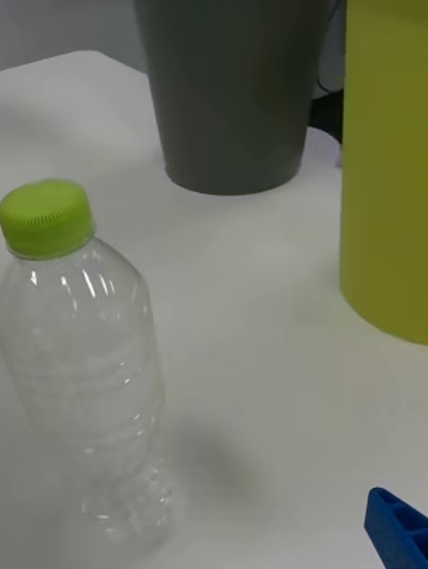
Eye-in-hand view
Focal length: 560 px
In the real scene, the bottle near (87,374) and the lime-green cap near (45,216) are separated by 6.2 cm, point to point.
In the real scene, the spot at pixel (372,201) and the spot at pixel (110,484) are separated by 24.8 cm, point to point.
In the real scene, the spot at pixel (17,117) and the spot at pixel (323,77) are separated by 223.9 cm, point to point.
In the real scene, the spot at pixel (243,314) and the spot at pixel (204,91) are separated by 22.2 cm, point to point.
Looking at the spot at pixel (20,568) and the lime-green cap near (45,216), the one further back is the spot at pixel (20,568).
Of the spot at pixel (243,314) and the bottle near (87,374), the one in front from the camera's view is the bottle near (87,374).
